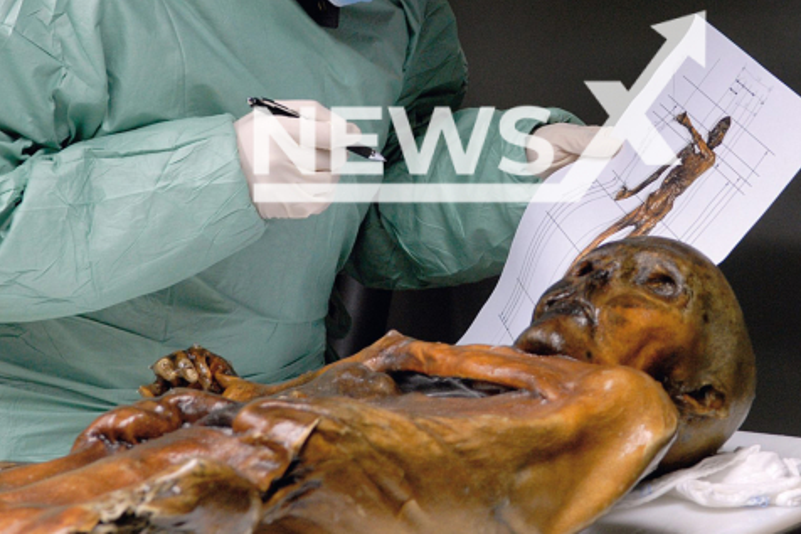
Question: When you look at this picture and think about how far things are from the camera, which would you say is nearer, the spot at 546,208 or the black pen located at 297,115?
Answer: the black pen located at 297,115

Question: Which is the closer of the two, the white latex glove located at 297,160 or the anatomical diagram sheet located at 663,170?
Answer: the white latex glove

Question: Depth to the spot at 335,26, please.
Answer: 1.56 meters

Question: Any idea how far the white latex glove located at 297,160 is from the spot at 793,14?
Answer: 0.63 meters

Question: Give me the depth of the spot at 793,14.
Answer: 1.74 meters

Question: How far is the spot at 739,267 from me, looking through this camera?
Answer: 1.83 meters

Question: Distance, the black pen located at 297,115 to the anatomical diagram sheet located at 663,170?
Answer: 0.37 meters

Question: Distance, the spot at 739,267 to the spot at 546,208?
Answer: 0.34 meters

